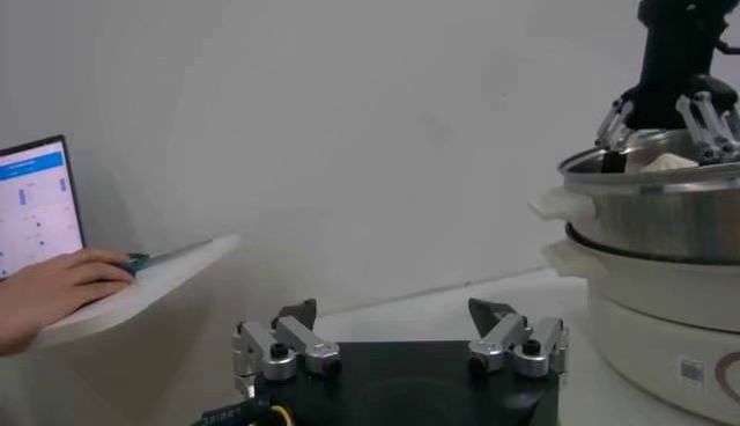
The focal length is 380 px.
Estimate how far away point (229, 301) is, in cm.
78.3
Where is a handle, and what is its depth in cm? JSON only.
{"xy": [569, 206], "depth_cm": 35.9}
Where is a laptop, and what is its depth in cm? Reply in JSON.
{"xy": [39, 213], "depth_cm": 68.9}
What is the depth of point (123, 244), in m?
0.790
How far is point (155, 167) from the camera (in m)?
0.752
